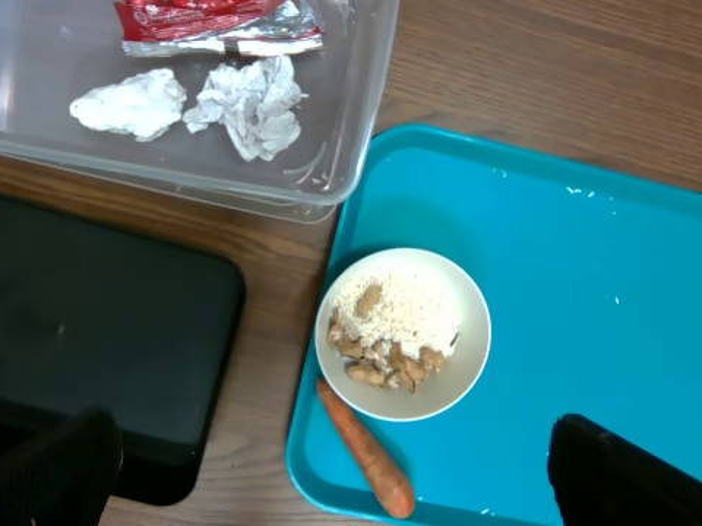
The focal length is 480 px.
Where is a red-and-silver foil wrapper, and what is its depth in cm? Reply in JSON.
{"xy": [255, 28], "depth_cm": 30.3}
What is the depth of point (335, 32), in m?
0.339
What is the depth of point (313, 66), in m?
0.341
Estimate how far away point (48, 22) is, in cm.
33.2
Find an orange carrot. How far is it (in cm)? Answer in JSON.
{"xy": [388, 481], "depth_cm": 35.2}
